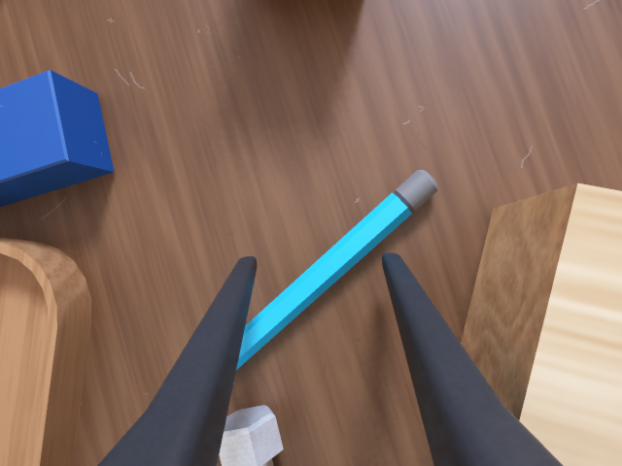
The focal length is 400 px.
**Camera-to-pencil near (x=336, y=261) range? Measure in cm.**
Roughly 10.2 centimeters.

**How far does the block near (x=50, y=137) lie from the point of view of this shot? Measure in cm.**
About 10.5 centimeters from the camera.

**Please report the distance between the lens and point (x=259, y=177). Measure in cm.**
11.4 centimeters from the camera.

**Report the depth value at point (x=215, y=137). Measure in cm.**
The depth is 11.7 centimeters.

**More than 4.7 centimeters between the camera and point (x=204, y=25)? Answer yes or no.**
yes

